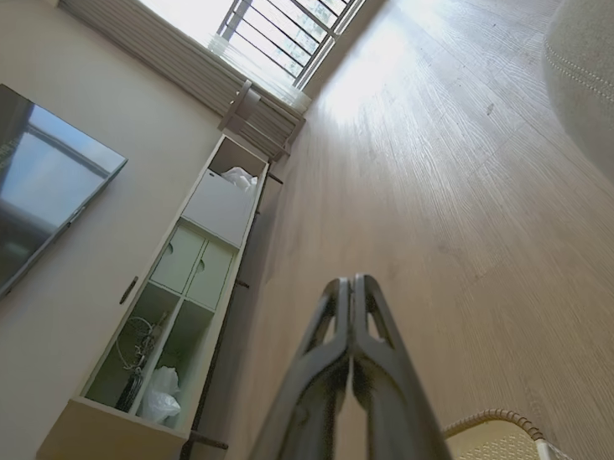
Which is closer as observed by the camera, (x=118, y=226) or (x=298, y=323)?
(x=298, y=323)

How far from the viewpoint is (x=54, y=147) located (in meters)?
2.249

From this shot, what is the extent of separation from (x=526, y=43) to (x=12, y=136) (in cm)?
229.4

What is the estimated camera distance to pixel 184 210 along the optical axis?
201.4cm

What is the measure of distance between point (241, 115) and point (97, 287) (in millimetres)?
1906

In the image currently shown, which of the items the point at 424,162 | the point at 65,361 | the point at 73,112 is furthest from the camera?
the point at 73,112

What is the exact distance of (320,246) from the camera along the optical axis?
1.657 m

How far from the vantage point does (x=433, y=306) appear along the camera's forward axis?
86.2cm

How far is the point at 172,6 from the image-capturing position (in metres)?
3.445

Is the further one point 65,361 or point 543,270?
point 65,361

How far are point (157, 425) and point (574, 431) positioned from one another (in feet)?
3.740

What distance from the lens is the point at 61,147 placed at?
2.277 metres

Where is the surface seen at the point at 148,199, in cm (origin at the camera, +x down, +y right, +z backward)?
(-17.2, -90.5, -249.4)

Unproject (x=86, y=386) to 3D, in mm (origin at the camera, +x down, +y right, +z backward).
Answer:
(460, -641, -1287)

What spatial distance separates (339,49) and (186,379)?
298.5 cm

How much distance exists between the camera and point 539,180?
768 millimetres

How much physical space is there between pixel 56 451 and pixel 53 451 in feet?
0.034

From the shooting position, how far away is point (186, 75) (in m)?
3.580

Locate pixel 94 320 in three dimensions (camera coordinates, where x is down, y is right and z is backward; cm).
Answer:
(37.5, -87.0, -181.1)

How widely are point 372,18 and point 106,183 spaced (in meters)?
2.413

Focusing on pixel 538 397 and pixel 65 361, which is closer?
pixel 538 397

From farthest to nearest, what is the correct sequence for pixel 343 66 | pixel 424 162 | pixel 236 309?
pixel 343 66, pixel 236 309, pixel 424 162

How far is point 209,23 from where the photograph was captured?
355.5cm
